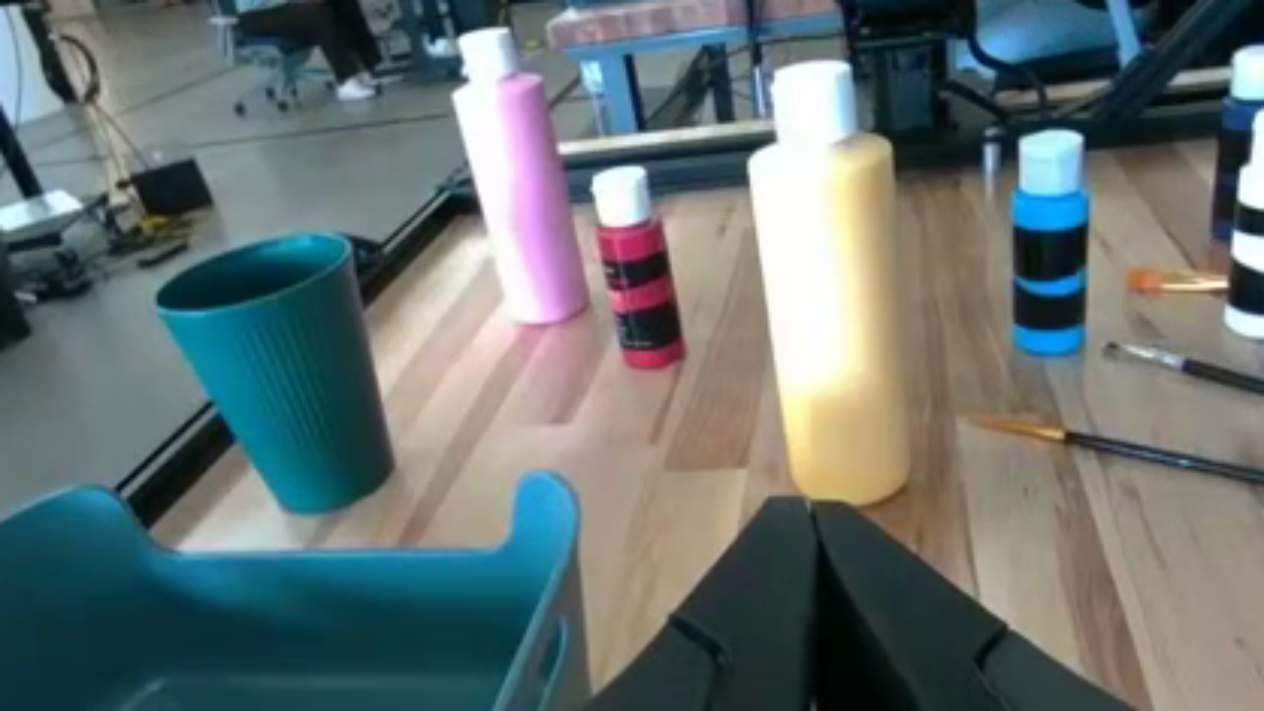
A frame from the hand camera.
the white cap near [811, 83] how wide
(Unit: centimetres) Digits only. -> 2.6
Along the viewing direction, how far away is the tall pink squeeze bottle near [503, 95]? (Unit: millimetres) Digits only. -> 517
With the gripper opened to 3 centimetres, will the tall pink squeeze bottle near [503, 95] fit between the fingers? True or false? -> false
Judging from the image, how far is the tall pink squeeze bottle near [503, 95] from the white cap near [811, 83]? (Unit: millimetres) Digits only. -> 252
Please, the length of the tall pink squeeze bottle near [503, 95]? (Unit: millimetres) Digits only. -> 164
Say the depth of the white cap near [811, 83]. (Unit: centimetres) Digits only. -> 31.9
